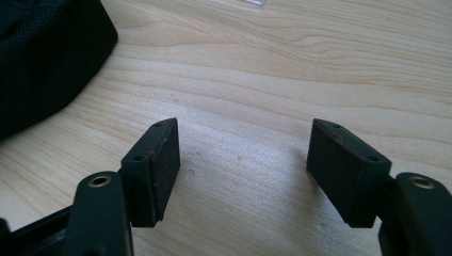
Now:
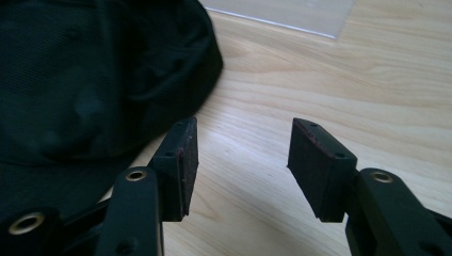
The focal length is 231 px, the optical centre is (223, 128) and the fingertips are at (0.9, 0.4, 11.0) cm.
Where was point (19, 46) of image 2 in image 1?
out of view
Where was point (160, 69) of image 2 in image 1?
out of view
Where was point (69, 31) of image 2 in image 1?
out of view
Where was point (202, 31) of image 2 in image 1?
out of view
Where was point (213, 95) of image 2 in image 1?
[100, 78]
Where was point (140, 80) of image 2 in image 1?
out of view
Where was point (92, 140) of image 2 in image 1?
out of view
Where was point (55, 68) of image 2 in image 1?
out of view
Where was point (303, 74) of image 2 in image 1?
[220, 47]
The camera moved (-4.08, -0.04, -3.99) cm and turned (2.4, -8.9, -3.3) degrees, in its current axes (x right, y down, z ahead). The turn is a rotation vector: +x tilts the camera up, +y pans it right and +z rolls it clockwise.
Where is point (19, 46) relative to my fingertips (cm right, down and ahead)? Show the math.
In image 1: out of view, so can't triangulate
Depth ~ 12.9 cm
Right of the camera = (x - centre x) * depth / focal length = (19 - 223) * 12.9 / 231 = -11.4 cm
Down from the camera = (y - centre y) * depth / focal length = (46 - 128) * 12.9 / 231 = -4.6 cm
Offset = (right, down, depth) - fingertips = (-11.4, -4.6, 12.9) - (0.9, 0.4, 11.0) = (-12.3, -5.0, 1.9) cm
Between the fingers? no
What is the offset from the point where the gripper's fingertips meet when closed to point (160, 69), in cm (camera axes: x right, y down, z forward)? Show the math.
In image 1: out of view, so can't triangulate
Depth ~ 14.8 cm
Right of the camera = (x - centre x) * depth / focal length = (160 - 223) * 14.8 / 231 = -4.0 cm
Down from the camera = (y - centre y) * depth / focal length = (69 - 128) * 14.8 / 231 = -3.8 cm
Offset = (right, down, depth) - fingertips = (-4.0, -3.8, 14.8) - (0.9, 0.4, 11.0) = (-4.9, -4.2, 3.8) cm
Between the fingers? no
